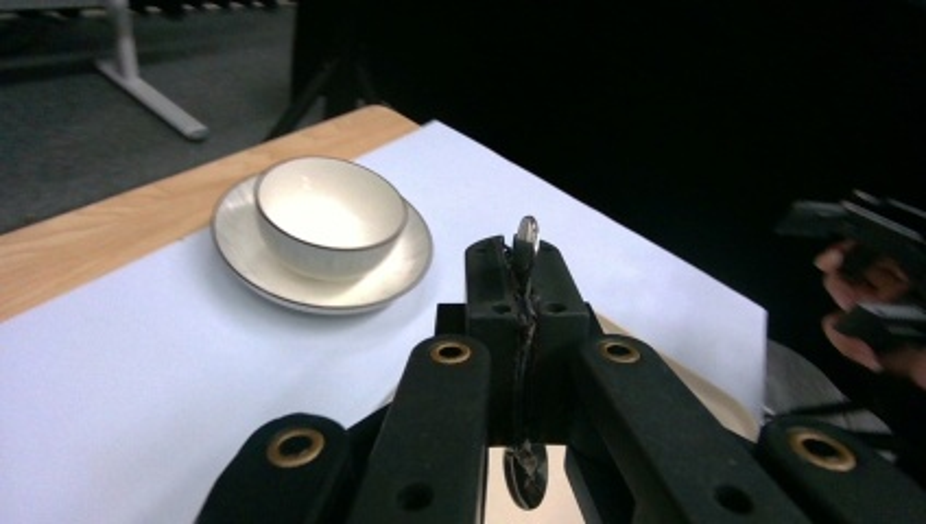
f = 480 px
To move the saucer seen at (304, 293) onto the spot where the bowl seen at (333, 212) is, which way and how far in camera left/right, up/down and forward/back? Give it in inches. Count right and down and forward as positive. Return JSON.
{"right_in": 0.4, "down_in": -2.6, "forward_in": 1.7}

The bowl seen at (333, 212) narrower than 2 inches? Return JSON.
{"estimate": false}

